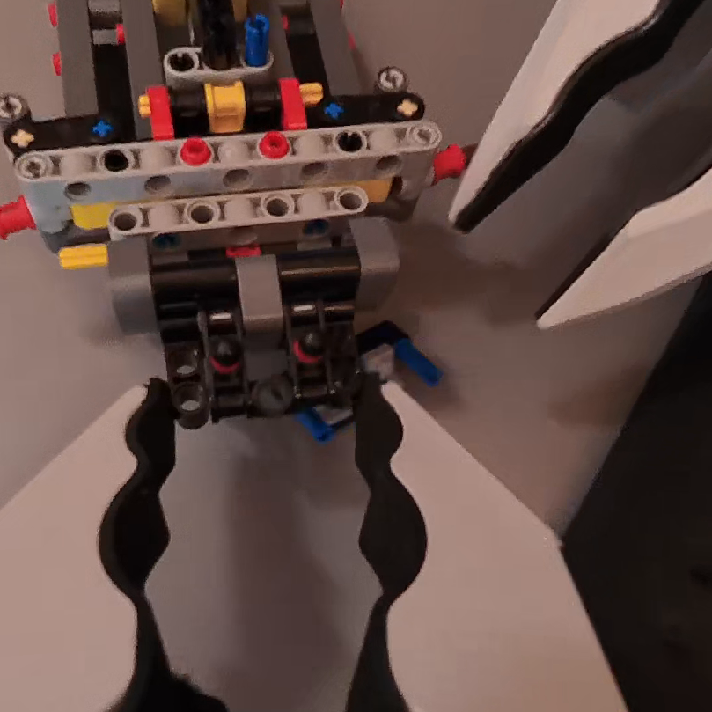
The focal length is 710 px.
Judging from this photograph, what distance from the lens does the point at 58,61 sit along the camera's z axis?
188mm

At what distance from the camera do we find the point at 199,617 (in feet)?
0.546

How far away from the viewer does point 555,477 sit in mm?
200

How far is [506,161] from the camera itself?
0.163 meters

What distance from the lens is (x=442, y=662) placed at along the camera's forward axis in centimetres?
7.5

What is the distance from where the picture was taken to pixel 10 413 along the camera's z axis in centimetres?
17.3

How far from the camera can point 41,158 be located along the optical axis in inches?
5.59

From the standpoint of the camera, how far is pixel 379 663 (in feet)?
0.242

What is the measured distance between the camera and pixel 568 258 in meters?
0.224
